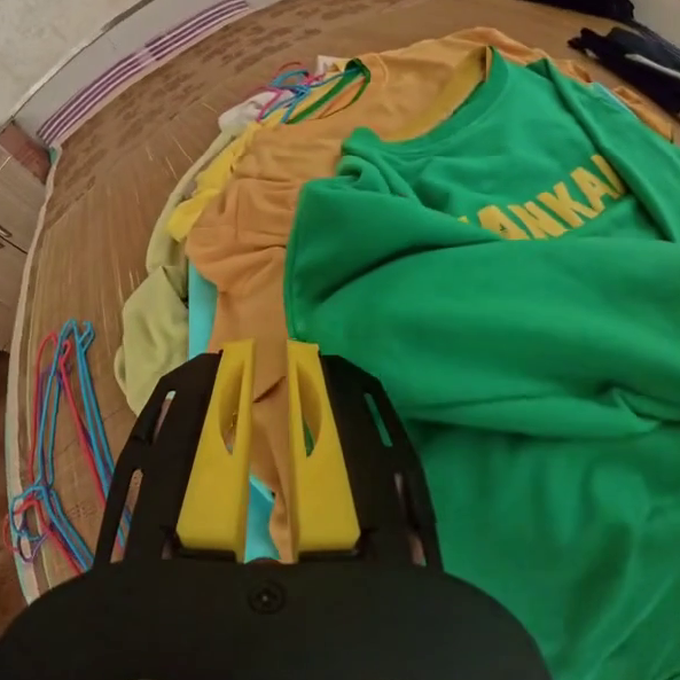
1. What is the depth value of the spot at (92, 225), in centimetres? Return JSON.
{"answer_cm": 53.2}
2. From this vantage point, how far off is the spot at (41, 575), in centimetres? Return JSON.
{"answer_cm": 23.2}
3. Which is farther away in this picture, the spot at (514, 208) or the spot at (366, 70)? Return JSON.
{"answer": "spot at (366, 70)"}
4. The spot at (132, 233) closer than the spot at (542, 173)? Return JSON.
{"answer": false}
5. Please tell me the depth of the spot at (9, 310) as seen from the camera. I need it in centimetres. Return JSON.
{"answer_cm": 109.9}
